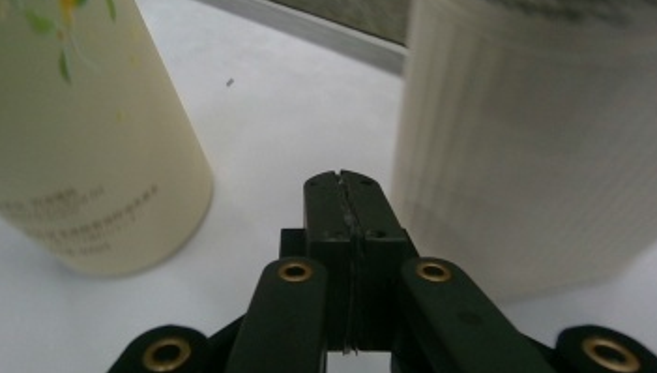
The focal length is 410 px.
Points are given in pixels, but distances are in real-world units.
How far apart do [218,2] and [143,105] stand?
191mm

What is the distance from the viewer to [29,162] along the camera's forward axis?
0.106 metres

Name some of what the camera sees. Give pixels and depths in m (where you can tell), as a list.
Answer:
- green bottle [47,126]: 0.102 m
- cream bottle [543,145]

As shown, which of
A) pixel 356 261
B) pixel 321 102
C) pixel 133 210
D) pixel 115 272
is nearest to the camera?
pixel 356 261

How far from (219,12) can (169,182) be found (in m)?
0.176

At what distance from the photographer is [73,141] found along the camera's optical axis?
109 mm

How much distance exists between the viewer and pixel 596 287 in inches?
6.16

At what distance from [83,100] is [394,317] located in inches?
3.78

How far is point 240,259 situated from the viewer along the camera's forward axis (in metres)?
0.170

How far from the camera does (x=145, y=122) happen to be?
0.419ft

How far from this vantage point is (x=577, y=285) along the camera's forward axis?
156 mm

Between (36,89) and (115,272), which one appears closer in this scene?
(36,89)

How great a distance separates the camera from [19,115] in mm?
96

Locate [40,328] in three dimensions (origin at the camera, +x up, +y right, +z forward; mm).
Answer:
(-57, -116, 156)

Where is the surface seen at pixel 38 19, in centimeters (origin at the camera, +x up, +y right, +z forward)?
(3.8, -6.6, 8.7)

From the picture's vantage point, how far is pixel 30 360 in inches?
5.86

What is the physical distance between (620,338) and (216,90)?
0.214 metres

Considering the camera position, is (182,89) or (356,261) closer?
(356,261)
